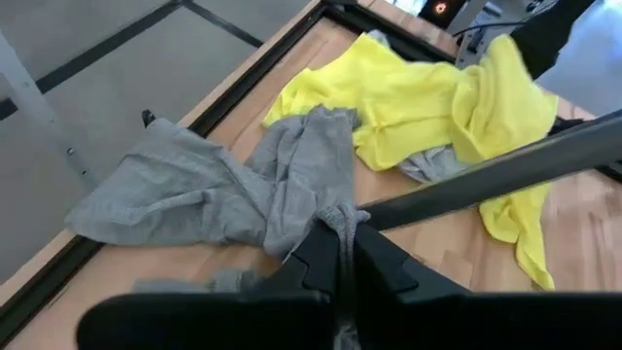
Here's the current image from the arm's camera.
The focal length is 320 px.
which farther the spot at pixel <107, 60> vs the spot at pixel <552, 54>: the spot at pixel <107, 60>
sensor-to-spot at pixel <443, 166> distance: 45.7cm
direct distance the spot at pixel <443, 166>–the spot at pixel <552, 54>: 27.5cm
